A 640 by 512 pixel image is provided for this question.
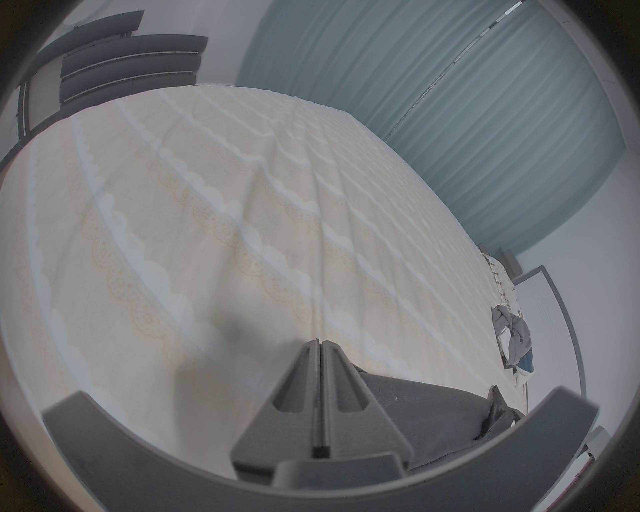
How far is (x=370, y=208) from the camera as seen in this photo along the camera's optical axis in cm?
27.7

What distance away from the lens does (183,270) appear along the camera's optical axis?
0.316 feet

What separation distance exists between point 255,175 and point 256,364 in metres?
0.177

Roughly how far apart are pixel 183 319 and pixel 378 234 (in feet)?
0.801

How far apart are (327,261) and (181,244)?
4.90 inches

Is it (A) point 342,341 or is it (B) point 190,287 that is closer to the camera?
(B) point 190,287

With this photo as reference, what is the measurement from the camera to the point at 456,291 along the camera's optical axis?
0.325 m

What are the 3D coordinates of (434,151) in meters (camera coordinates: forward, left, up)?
(1.041, -0.880, 0.798)

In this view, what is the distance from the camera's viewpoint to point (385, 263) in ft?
0.724

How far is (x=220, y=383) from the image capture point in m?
0.077

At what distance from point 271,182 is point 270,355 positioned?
169mm

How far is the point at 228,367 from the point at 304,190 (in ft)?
0.629

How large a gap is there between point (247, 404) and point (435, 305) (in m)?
0.284

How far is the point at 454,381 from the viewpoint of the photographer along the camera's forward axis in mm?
180

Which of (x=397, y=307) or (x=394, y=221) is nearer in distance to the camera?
(x=397, y=307)

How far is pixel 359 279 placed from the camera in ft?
0.583

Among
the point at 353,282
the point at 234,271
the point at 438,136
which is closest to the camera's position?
the point at 234,271

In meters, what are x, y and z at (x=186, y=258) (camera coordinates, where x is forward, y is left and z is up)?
(0.101, 0.090, -0.002)

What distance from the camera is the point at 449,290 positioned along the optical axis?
30.4 cm

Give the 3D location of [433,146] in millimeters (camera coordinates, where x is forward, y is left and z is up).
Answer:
(1024, -864, 830)

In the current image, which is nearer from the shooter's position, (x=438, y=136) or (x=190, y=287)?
(x=190, y=287)

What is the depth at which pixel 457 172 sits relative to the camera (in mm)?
1052

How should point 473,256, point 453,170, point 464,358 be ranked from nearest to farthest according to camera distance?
1. point 464,358
2. point 473,256
3. point 453,170
